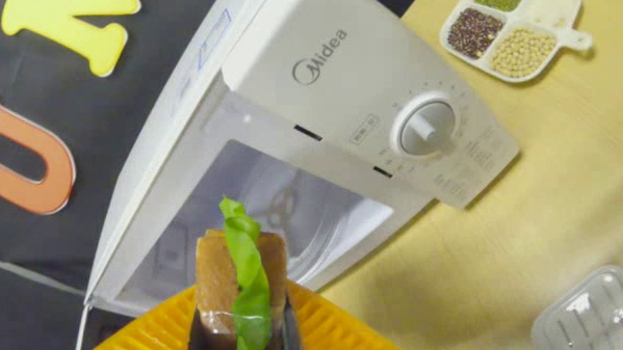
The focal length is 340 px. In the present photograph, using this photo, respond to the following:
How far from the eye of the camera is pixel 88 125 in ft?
1.87

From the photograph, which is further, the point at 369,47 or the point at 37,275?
the point at 37,275

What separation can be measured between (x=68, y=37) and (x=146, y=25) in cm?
16.6

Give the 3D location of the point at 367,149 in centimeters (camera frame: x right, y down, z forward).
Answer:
(3.6, -1.8, 20.7)

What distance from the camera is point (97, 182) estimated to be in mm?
650

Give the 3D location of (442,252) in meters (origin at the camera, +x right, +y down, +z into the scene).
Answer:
(0.128, 0.083, 0.295)

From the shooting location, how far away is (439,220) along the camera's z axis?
1.035ft

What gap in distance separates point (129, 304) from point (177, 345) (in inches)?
10.23

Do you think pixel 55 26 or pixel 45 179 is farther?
pixel 45 179

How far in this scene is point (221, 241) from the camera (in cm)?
12.3

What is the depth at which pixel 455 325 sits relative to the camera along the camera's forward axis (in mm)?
244

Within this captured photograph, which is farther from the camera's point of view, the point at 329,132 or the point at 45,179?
the point at 45,179

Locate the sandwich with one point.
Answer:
(236, 292)

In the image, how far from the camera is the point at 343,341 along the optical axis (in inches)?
3.84

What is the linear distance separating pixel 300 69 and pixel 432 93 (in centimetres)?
8.6

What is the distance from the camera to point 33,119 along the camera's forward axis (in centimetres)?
52.2

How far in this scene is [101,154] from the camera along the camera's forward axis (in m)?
0.62

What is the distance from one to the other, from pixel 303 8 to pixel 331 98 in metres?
0.06
